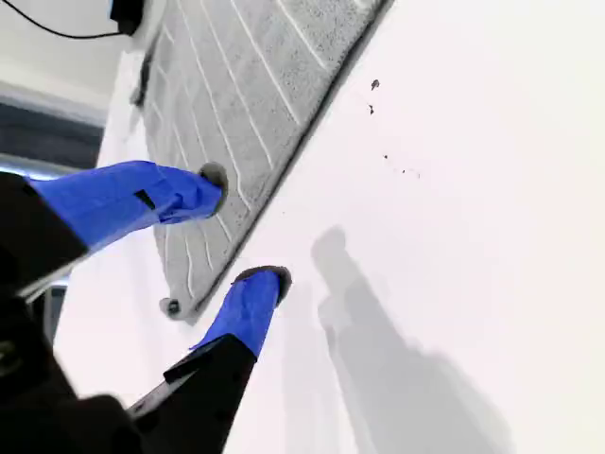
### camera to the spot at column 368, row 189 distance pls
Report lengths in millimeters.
126

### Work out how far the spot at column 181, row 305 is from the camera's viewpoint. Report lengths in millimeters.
236

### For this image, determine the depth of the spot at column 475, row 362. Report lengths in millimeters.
91

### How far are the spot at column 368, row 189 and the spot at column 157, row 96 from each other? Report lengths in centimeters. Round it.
26

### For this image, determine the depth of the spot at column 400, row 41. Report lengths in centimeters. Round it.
12

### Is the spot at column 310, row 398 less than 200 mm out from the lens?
yes

